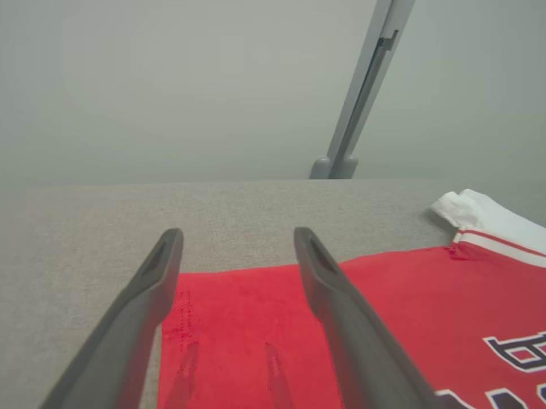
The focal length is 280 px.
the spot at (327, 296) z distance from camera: 0.080 meters
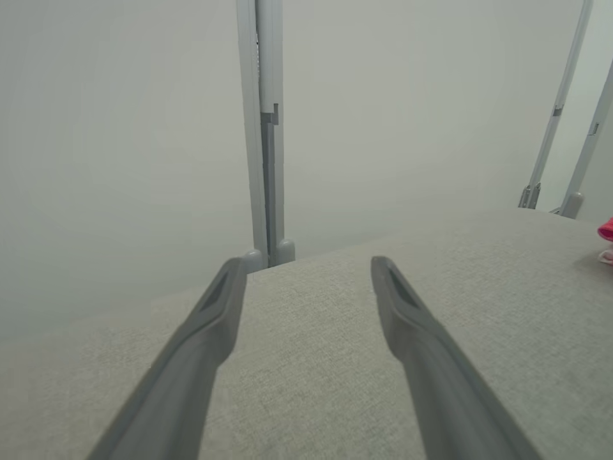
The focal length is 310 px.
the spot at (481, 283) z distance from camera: 0.295 meters
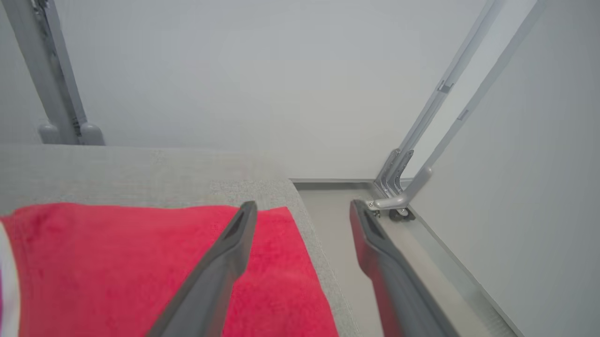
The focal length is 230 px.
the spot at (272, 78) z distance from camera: 0.578 meters
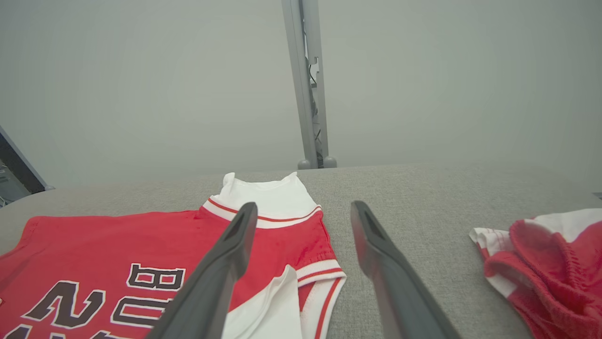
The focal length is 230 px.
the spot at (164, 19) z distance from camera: 0.539 meters
